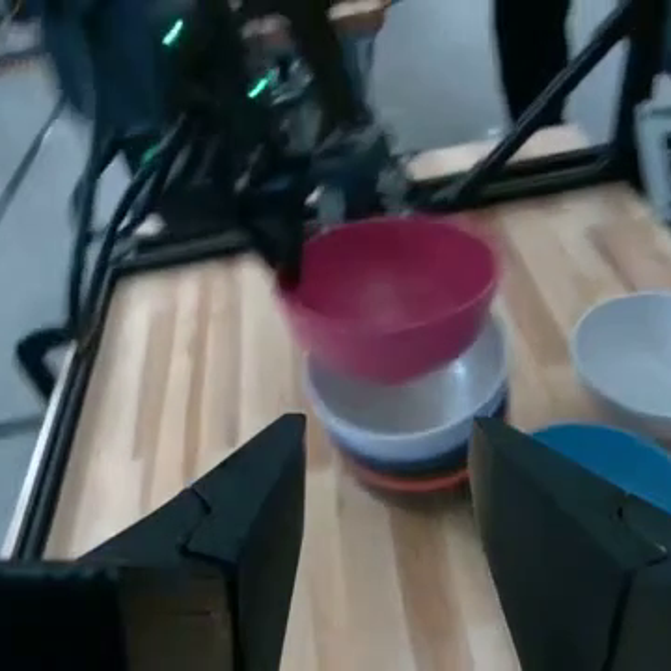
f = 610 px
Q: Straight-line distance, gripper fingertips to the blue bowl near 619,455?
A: The gap is 43.2 cm.
